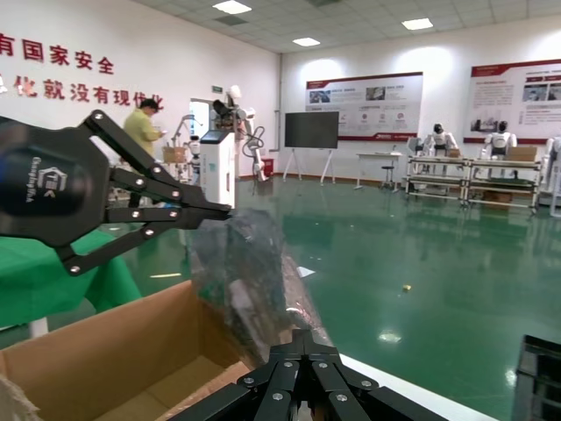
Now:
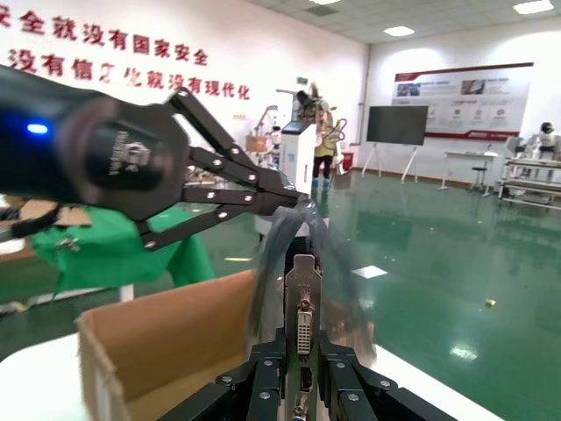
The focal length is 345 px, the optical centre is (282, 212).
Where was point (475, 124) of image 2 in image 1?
[381, 127]
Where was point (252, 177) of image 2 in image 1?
[175, 194]
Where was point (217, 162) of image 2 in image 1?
[139, 182]
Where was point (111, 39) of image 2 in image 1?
out of view
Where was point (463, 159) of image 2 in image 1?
[373, 159]
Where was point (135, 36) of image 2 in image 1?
[24, 41]
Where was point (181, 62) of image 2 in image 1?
[84, 71]
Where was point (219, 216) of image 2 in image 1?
[146, 233]
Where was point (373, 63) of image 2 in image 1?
[285, 72]
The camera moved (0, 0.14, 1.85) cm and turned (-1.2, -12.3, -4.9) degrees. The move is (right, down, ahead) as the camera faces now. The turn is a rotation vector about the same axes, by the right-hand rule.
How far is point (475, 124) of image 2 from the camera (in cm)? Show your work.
In image 1: (381, 127)
Lens distortion: small
Without the rotation = (381, 127) rotated by (1.2, 12.3, 4.9) degrees = (477, 124)
Shift in x = 477 − 475 = 2 px, too small to triangulate
Estimated depth ≈ 601.4 cm
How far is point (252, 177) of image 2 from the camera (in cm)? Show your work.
In image 1: (175, 194)
Lens distortion: small
Without the rotation = (175, 194) rotated by (1.2, 12.3, 4.9) degrees = (254, 182)
Shift in y = 182 − 177 = 5 px, too small to triangulate
Estimated depth ≈ 24.4 cm
